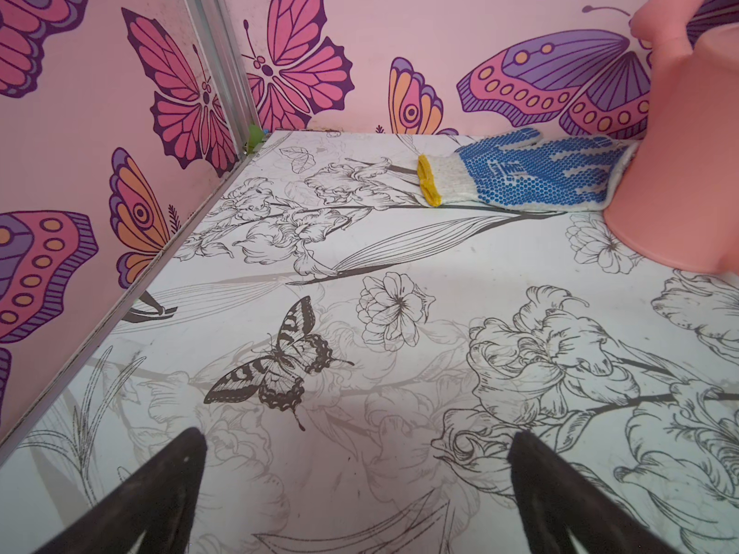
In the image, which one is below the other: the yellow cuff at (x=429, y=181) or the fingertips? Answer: the fingertips
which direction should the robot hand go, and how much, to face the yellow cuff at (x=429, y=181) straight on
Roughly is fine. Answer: 3 inches to the right, then 1 inch up
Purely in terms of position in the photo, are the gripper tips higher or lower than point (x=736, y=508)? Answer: higher
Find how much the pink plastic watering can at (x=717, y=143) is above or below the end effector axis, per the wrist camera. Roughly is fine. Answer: 3 inches up
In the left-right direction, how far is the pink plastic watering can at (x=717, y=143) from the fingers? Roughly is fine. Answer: 8 inches to the right
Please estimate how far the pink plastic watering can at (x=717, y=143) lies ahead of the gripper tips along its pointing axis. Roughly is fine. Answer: 5 inches
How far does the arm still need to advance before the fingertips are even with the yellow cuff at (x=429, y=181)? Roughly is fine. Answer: 10 inches
